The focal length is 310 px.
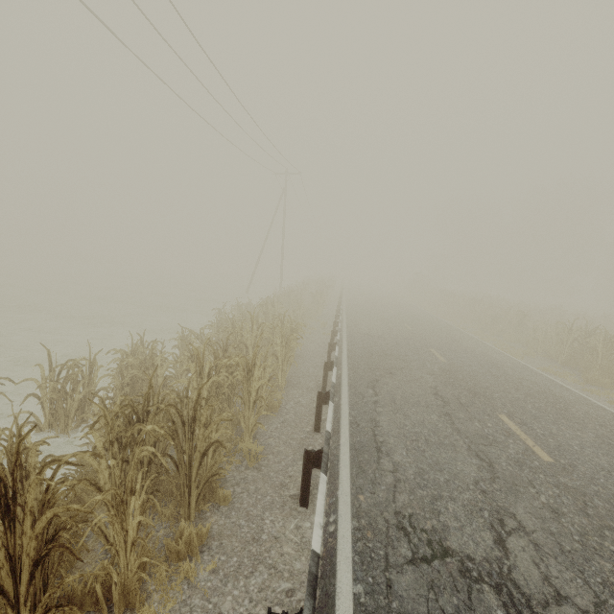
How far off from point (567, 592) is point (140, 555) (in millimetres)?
4417

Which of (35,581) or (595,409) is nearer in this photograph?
(35,581)

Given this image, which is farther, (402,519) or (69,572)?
(402,519)

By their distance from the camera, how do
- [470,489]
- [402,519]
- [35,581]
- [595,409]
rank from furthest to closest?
[595,409]
[470,489]
[402,519]
[35,581]

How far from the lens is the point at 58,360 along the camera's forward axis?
11.2 meters

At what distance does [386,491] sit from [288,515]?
147 centimetres

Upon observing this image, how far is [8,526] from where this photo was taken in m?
2.31

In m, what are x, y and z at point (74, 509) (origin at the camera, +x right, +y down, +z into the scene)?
(-1.75, 1.52, 2.30)

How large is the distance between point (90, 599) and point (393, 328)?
1566cm

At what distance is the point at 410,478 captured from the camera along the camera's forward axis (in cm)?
483

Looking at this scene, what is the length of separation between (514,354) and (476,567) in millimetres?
12801

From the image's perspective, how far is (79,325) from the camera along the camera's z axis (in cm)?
1617

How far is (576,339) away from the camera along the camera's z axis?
13.6 meters

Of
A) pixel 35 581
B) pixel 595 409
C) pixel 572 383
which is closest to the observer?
pixel 35 581

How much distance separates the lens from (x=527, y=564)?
11.4 ft

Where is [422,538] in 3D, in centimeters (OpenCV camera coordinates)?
(141, 283, 375)

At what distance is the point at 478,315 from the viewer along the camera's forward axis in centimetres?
2331

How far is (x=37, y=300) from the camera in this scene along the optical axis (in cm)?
2150

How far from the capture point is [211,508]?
165 inches

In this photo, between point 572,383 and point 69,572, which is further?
point 572,383

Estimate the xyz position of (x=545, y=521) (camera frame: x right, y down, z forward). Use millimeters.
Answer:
(3188, 2867, 4105)
